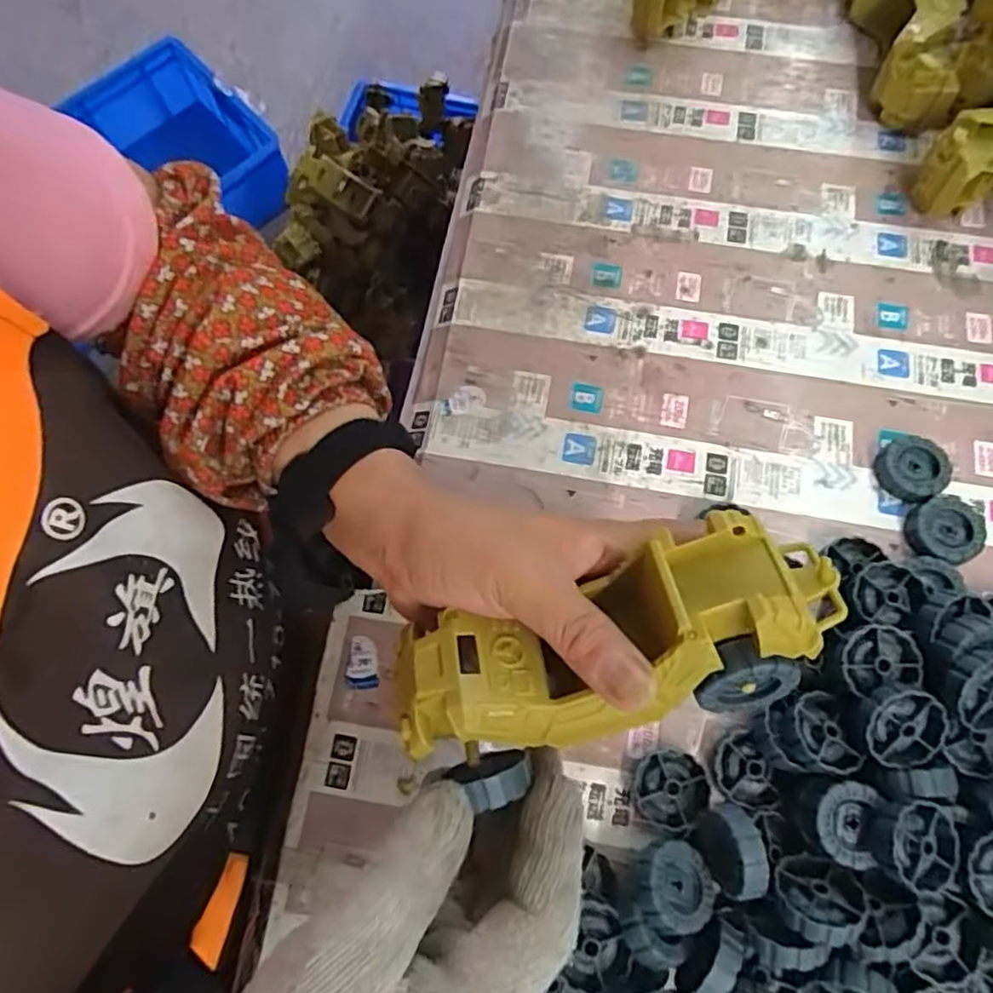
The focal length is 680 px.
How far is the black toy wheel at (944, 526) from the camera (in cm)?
38.9
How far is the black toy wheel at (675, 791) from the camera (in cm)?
35.6
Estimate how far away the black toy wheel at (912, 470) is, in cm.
40.2
